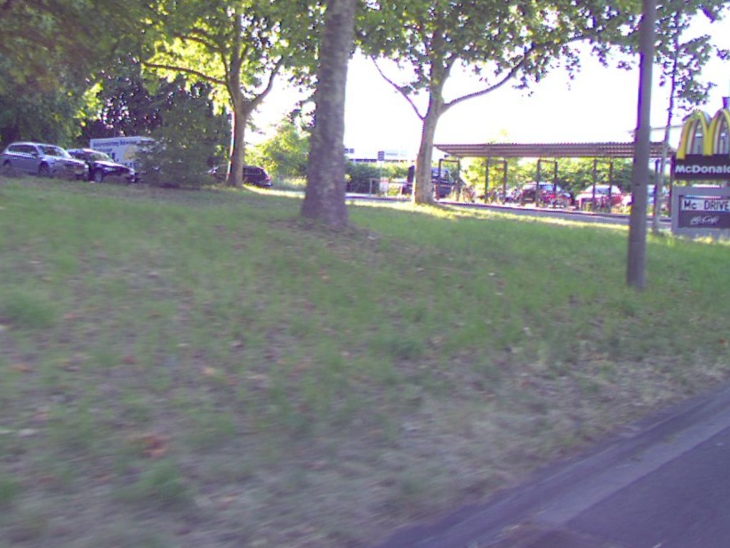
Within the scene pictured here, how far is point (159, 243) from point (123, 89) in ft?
202

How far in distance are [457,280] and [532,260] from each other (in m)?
2.99

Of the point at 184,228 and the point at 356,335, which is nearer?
the point at 356,335

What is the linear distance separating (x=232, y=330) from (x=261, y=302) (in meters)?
0.95

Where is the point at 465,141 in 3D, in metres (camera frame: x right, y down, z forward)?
(5.53, -7.27, 51.48)

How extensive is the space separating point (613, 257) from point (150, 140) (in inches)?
923

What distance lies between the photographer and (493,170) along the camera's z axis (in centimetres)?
5544

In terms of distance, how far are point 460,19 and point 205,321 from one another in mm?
23876

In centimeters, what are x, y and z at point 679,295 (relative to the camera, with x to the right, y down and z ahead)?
(387, 23, 1212)

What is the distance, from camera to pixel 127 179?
116 feet

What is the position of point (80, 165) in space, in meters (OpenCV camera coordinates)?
(-11.02, -3.99, 32.94)

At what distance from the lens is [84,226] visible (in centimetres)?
817

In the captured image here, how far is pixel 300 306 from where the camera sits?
7.87 metres

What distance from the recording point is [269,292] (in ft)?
25.8

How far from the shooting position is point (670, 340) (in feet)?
29.1

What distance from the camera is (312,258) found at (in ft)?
31.8

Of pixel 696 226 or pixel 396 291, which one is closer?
pixel 396 291

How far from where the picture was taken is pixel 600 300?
10.3 meters

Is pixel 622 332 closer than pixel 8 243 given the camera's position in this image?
No

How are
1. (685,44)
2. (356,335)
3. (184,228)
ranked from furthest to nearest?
(685,44)
(184,228)
(356,335)

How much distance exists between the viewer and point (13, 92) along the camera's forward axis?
46451 millimetres

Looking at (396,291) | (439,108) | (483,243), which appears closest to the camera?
(396,291)

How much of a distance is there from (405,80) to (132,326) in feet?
94.1
